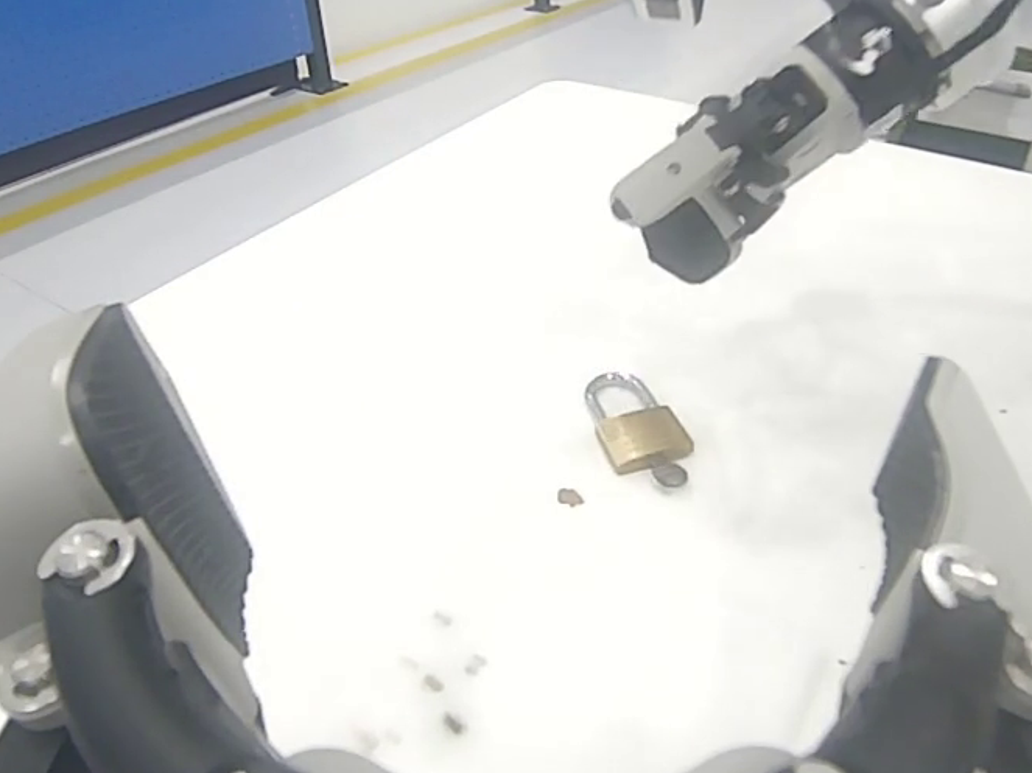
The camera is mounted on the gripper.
Q1. Measure the width of the brass padlock from the image.
A) 45 mm B) 80 mm
A1. A)

Q2. Depth of the brass padlock from the viewer?
A) 400 mm B) 182 mm
A2. A)

